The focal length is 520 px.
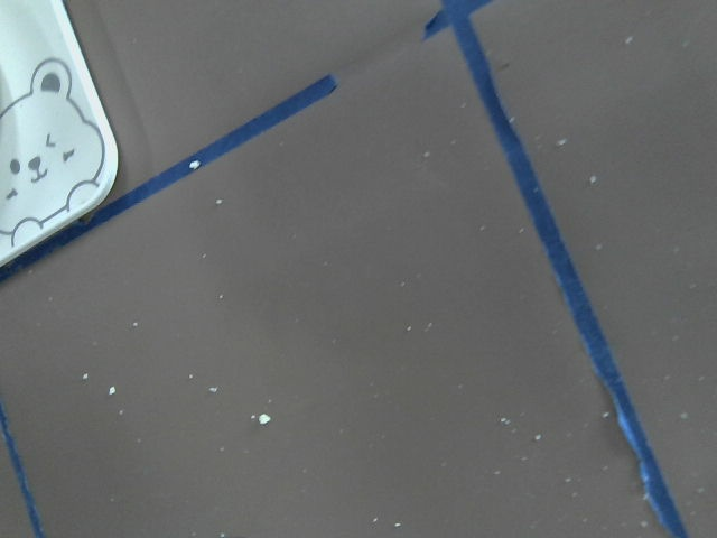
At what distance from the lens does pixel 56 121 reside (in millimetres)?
352

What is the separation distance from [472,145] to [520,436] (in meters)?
0.15

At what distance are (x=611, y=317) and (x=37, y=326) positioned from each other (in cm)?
36.8

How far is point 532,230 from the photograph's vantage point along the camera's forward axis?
26.1cm

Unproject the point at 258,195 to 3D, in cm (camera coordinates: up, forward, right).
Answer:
(4.3, 30.8, -6.1)

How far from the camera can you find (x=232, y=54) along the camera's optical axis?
31.0 centimetres

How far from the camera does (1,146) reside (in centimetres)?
36.8

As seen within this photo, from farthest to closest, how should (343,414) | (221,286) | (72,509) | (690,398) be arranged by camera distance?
(72,509)
(221,286)
(343,414)
(690,398)

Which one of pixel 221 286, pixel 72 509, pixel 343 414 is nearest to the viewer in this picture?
pixel 343 414

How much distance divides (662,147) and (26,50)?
1.320 feet

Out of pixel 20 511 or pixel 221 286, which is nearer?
pixel 221 286

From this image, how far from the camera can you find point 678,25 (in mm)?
238

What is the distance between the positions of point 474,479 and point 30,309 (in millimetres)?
319

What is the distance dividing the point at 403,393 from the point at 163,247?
0.581 feet

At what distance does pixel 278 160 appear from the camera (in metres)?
0.30

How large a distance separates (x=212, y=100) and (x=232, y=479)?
0.765 ft

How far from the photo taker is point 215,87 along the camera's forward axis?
0.32 m

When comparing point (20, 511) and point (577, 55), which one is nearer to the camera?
point (577, 55)

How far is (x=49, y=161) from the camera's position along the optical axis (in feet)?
1.16

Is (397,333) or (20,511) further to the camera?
(20,511)

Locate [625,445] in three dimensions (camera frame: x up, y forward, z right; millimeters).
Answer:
(-87, 251, 129)

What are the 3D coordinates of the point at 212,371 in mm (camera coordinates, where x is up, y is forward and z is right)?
(-65, 323, -92)

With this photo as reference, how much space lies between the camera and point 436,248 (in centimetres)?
27.7
